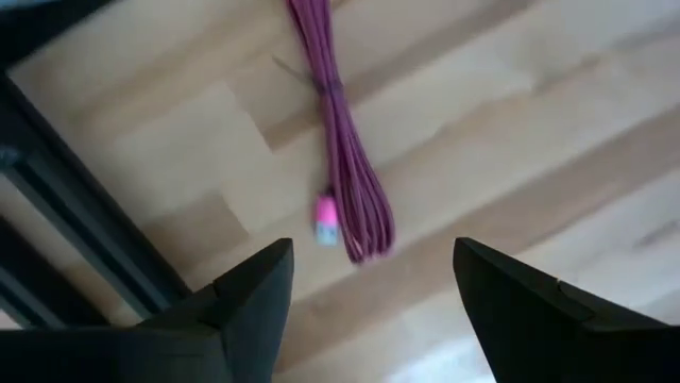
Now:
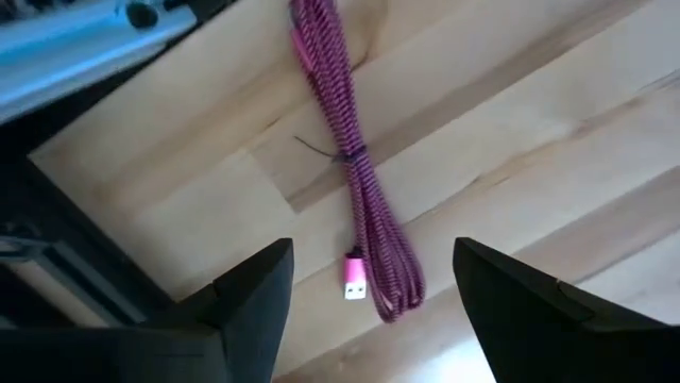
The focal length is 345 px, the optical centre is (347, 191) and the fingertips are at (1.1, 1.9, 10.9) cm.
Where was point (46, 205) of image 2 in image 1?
[21, 118]
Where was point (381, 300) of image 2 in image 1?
[354, 247]
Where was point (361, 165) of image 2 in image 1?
[337, 100]
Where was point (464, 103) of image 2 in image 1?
[435, 50]
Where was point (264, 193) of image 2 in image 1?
[241, 128]
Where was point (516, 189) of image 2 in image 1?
[482, 140]
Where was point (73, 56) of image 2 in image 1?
out of view
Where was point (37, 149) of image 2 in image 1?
[16, 65]
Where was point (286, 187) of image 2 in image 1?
[263, 121]
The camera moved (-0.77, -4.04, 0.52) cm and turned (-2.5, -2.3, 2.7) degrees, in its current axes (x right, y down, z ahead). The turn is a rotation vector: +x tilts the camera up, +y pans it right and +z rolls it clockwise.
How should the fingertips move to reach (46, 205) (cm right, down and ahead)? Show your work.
Match in image 1: (21, 118)
Lens distortion: small
Corrected for the turn = (21, 118) rotated by (2.5, 2.3, -2.7) degrees = (40, 120)
Shift in y = 120 − 205 = -85 px
Pixels from centre = 120 − 191 = -71 px
Depth = (focal length × move down − pixels from centre × move ahead) ÷ shift = (345 × (-4.04) − (-71) × 0.52) ÷ (-85) = (-1393.8 − (-36.92)) ÷ (-85) = -1356.88 ÷ (-85) = 16.0 cm
Right of the camera ≈ -14.2 cm
Down from the camera ≈ 0.7 cm
Offset = (right, down, depth) − fingertips = (-14.2, 0.7, 16.0) − (1.1, 1.9, 10.9) = (-15.3, -1.2, 5.1) cm
Between the fingers? no
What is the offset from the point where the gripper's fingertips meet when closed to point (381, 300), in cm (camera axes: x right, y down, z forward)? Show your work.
Match in image 1: (354, 247)
Lens distortion: small
Corrected for the turn = (354, 247) rotated by (2.5, 2.3, -2.7) degrees = (370, 231)
Shift in y = 231 − 300 = -69 px
Pixels from centre = 231 − 191 = 40 px
Depth = (focal length × move down − pixels from centre × move ahead) ÷ shift = (345 × (-4.04) − 40 × 0.52) ÷ (-69) = (-1393.8 − 20.8) ÷ (-69) = -1414.6 ÷ (-69) = 20.5 cm
Right of the camera = (x − centre x) × depth ÷ focal length = (381 − 347) × 20.5 ÷ 345 = 2.0 cm
Down from the camera = (y − centre y) × depth ÷ focal length = (300 − 191) × 20.5 ÷ 345 = 6.5 cm
Offset = (right, down, depth) − fingertips = (2.0, 6.5, 20.5) − (1.1, 1.9, 10.9) = (0.9, 4.6, 9.6) cm
Between the fingers? no
